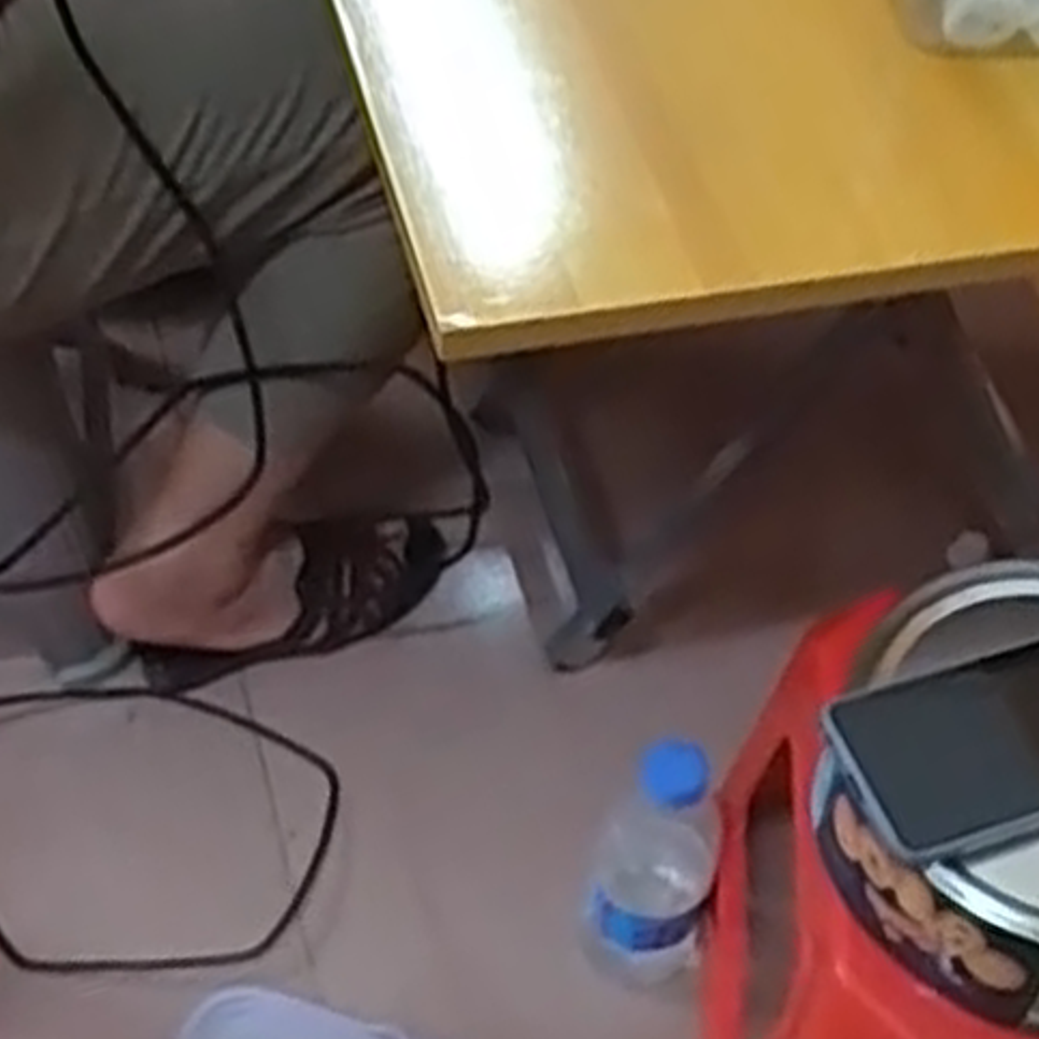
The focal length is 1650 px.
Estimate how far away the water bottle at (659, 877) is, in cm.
89.0
